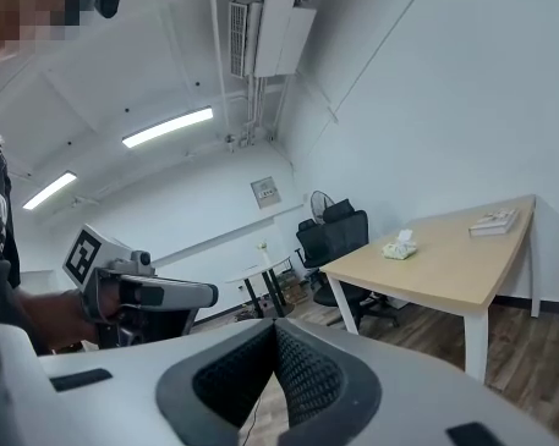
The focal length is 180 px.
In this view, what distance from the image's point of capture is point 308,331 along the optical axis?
0.088m

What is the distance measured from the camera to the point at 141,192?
10.322ft

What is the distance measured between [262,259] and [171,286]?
3432 millimetres

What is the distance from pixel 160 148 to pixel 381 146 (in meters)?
3.404

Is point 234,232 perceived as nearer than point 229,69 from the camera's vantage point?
No

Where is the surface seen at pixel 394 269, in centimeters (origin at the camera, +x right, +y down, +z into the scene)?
(49.6, 19.7, 70.4)

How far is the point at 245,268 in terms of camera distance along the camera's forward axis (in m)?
3.437

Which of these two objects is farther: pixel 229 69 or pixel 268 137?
pixel 268 137

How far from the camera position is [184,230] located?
128.14 inches

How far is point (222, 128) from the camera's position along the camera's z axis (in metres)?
3.084

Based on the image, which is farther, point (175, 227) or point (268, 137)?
point (268, 137)

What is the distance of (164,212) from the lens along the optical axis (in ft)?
10.528

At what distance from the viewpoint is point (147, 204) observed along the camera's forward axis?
10.331 feet

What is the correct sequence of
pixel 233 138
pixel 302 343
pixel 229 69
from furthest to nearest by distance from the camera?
pixel 233 138 > pixel 229 69 > pixel 302 343

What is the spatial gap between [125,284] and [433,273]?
0.790 m

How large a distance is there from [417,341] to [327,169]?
2.311 meters

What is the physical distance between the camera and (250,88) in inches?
89.68

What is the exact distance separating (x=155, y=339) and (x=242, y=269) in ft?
11.091

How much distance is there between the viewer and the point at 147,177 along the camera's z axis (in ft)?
10.513

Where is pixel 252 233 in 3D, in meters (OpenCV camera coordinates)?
(-0.528, 0.214, 3.559)

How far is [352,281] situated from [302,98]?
2594 mm

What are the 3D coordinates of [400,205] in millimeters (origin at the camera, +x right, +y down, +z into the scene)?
(1162, -170, 1583)

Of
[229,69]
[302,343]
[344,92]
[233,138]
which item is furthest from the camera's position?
[233,138]
